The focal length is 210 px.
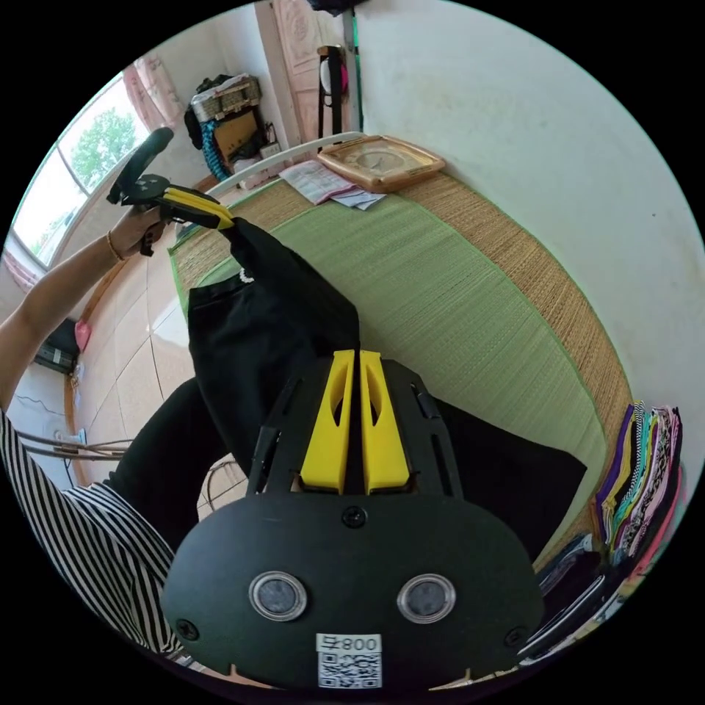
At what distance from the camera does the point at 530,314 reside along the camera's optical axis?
1.606 feet

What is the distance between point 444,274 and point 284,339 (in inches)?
18.68

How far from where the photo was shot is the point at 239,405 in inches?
16.97

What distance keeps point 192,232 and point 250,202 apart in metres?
0.307

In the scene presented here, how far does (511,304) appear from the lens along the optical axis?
50.3 cm

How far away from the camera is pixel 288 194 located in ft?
2.232

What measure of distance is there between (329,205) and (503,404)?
2.777 ft

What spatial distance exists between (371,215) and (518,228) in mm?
607

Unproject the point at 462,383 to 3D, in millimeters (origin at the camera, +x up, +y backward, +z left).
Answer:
(-61, -461, -258)

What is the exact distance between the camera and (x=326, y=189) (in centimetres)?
66.0

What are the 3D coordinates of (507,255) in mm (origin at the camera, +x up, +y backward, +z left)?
(354, -549, -526)

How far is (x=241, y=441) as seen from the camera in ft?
1.340

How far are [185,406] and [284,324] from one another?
0.344 metres

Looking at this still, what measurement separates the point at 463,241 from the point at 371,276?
356 millimetres

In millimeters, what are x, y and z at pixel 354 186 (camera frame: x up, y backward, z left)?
(678, -654, 7)

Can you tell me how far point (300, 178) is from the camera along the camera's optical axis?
0.692m

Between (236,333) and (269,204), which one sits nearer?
(236,333)

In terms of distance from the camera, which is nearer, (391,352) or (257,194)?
(391,352)

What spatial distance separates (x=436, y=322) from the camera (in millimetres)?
502

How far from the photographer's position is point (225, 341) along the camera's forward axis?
0.475 meters
